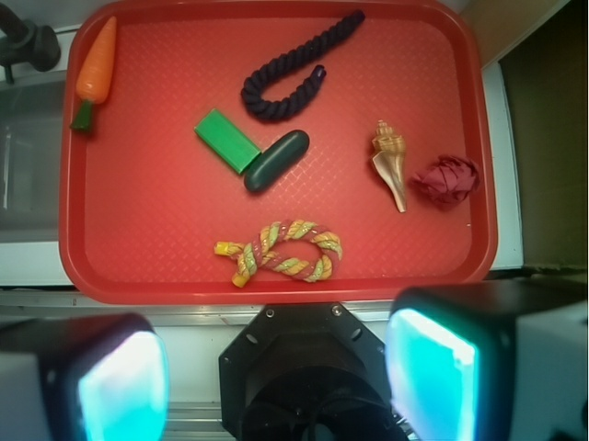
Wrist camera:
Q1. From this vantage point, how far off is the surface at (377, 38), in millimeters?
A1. roughly 301mm

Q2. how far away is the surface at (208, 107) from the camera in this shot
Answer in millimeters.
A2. roughly 293mm

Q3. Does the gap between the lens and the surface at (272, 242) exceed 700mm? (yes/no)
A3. no

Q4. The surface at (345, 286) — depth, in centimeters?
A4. roughly 27.5cm

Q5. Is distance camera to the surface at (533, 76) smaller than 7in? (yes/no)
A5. no

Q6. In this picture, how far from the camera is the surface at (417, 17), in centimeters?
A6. roughly 30.0cm

